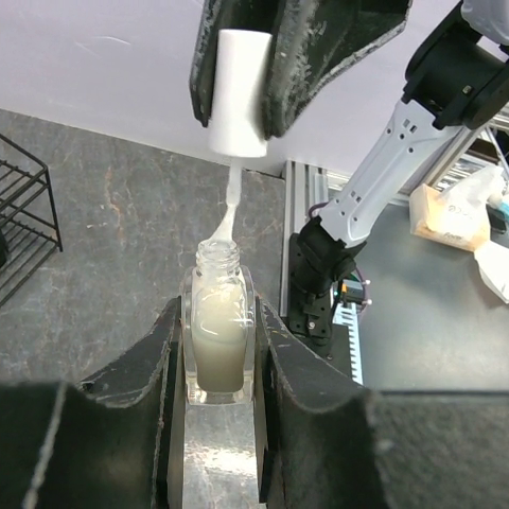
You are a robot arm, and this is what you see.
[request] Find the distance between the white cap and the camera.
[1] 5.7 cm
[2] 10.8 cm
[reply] 2
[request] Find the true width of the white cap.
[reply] 1.2 cm.
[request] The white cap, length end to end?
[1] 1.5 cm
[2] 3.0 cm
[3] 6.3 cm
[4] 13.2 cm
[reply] 2
